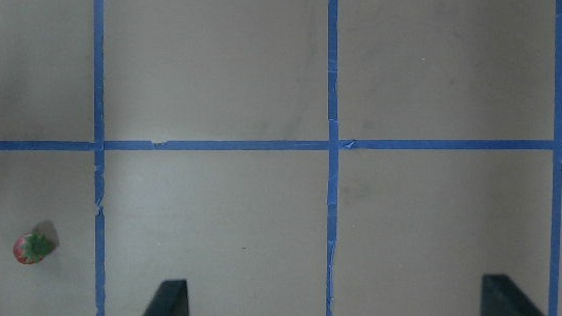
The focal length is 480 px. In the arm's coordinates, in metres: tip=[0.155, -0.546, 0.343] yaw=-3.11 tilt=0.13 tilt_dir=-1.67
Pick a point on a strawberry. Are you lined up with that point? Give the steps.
Strawberry: at (32, 246)
Spot straight below the gripper: (305, 180)
Offset right in the image ≈ -0.275 m
Offset up in the image ≈ -0.056 m
Image right, in the arm's axes = (cos(yaw), sin(yaw)) = (cos(-3.11), sin(-3.11)) = (-1.000, -0.032)
Image up, in the arm's axes = (-sin(yaw), cos(yaw)) = (0.032, -1.000)
Move = offset right × image right + offset up × image up = -0.275 × (-1.000, -0.032) + (-0.056) × (0.032, -1.000) = (0.273, 0.065) m
Goal = tip + move = (0.155, -0.546) + (0.273, 0.065) = (0.428, -0.481) m
Length of the move = √(0.273² + 0.065²) = 0.281 m
Lined up (within 0.02 m)? 0.281 ≥ 0.02, so no
